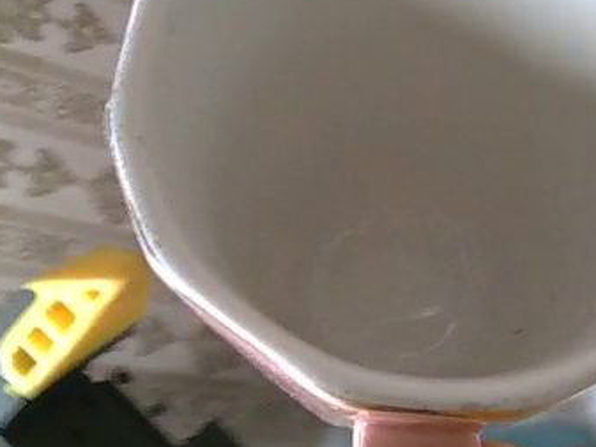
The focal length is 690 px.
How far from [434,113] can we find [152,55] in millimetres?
61

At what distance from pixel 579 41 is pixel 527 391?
0.212 ft

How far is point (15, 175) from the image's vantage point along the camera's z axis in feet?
2.239

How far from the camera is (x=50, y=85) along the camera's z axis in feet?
2.223

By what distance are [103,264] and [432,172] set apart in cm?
14.4

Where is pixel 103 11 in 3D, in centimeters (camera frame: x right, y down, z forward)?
(-18.1, -20.0, 68.0)

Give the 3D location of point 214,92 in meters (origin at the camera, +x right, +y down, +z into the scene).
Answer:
(-0.012, -0.019, 0.101)

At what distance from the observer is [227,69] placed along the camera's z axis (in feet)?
0.337

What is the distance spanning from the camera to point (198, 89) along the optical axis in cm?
9.8

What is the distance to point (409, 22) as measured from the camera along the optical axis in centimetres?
11.7

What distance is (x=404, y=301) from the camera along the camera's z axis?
13.6cm

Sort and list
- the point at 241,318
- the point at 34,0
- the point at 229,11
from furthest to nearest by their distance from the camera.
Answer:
the point at 34,0, the point at 229,11, the point at 241,318

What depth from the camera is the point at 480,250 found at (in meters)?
0.135

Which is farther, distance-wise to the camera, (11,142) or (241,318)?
(11,142)

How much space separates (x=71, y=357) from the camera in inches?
9.91

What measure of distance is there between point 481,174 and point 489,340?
3.2 cm

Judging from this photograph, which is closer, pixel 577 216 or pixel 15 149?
pixel 577 216

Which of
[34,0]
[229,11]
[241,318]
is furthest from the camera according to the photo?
[34,0]

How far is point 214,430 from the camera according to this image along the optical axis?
299 mm

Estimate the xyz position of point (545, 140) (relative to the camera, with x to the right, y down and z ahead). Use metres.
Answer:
(0.044, -0.015, 0.120)

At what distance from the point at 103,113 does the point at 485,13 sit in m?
0.626

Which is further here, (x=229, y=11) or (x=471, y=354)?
(x=471, y=354)
